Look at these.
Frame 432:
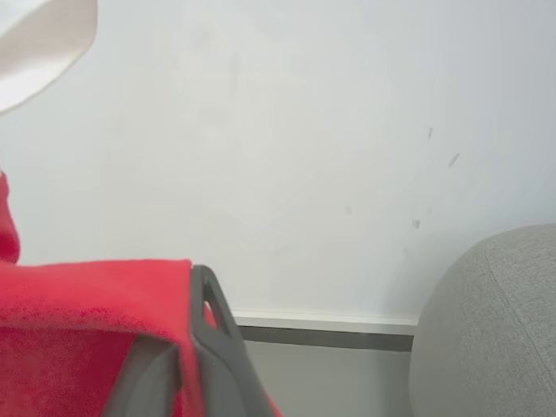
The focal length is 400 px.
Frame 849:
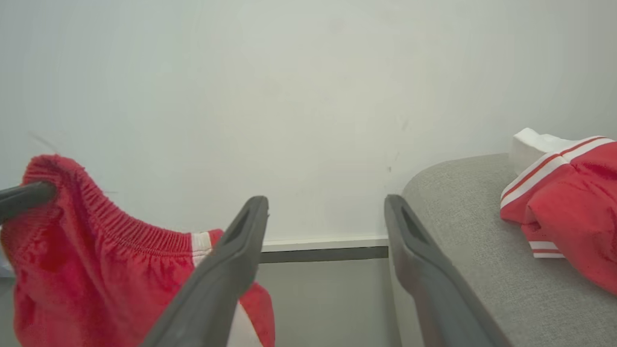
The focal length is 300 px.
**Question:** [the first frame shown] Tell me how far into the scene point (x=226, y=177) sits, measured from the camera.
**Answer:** 0.583 m

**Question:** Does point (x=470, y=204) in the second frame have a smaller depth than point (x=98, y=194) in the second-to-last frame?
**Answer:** yes

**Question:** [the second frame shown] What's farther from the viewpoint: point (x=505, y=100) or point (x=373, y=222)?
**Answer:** point (x=373, y=222)

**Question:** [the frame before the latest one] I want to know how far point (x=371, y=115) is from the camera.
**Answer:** 0.516 m

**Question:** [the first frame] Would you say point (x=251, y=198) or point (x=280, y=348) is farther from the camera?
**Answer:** point (x=280, y=348)

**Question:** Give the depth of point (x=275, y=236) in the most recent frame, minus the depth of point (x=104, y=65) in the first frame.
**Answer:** 0.199 m

